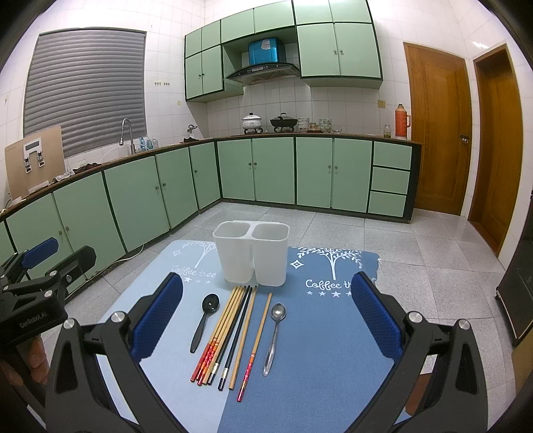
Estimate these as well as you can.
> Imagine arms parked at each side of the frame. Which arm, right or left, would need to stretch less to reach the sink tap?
left
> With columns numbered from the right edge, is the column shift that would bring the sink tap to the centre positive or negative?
negative
